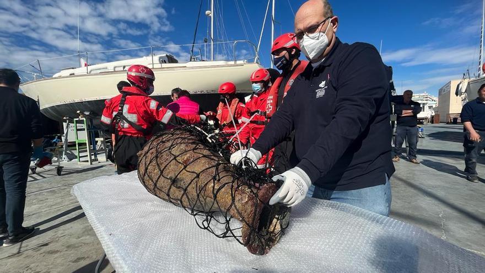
How far from the white protective glove at (291, 187) is the black trousers at (127, 153)? (in cm) Just the number. 212
which one closer to camera, the white protective glove at (291, 187) or the black trousers at (127, 153)? white protective glove
How far back from the lens is the black harness at (125, 119)? (in cm) Just the number. 272
